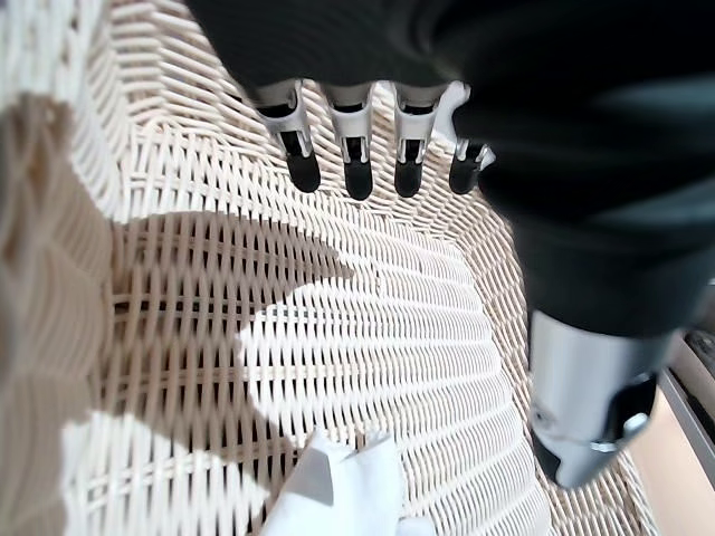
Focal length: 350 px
**Question:** What's the depth to the spot at pixel (235, 30)? A rough figure will do. Tell me briefly.
**Answer:** 3 inches from the camera.

**Question:** Which is closest to the camera between the spot at pixel (26, 22) and the spot at pixel (389, 513)? Tell me briefly.
**Answer:** The spot at pixel (26, 22) is closest.

**Question:** which of the spot at pixel (99, 391) and the spot at pixel (316, 515) does the camera see from farther away
Tell me briefly.
**Answer:** The spot at pixel (316, 515) is farther.

**Question:** What depth would a depth sensor at the camera report for the spot at pixel (186, 300)? A rough figure will do. Tell me briefly.
**Answer:** Roughly 6 inches from the viewpoint.

**Question:** Give me the depth of the spot at pixel (350, 505). A rough figure will do. Tell me briefly.
**Answer:** Estimated at 6 inches.

**Question:** Not the pixel distance, the real one: how far is the spot at pixel (316, 515) from the spot at pixel (235, 30)? A rough figure will do. Tell me briefly.
**Answer:** Best guess: 6 inches.

**Question:** Give the 3D distance separating the spot at pixel (186, 300) and the spot at pixel (99, 391). A rough figure will do. Tell me briefly.
**Answer:** approx 2 inches

